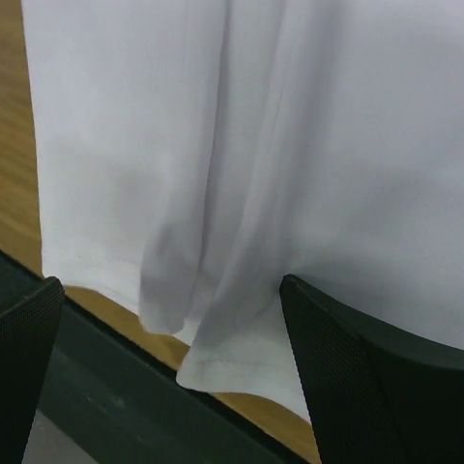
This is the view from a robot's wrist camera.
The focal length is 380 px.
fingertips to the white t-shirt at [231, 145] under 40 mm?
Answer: no
